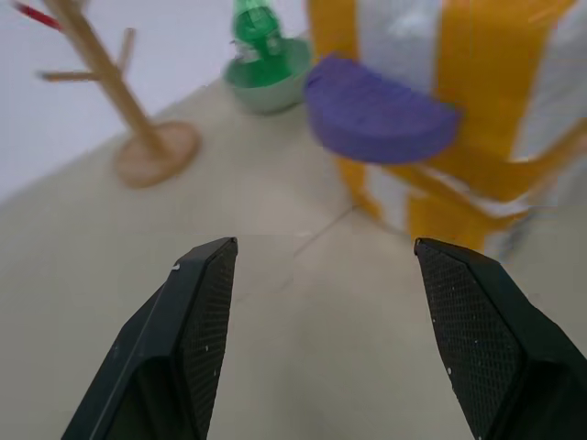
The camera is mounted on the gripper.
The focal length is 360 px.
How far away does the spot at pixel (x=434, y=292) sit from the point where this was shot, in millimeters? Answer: Roughly 94 mm.
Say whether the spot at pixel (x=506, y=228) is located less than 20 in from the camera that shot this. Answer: Yes.
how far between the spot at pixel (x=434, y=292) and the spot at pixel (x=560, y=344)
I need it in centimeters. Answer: My estimate is 3.5 cm.
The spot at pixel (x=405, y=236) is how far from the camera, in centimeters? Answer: Somewhere near 33.8 cm.
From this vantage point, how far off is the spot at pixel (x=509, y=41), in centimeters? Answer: I'd say 15.2 cm.
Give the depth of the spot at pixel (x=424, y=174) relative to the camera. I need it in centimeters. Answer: Maybe 24.5 cm.
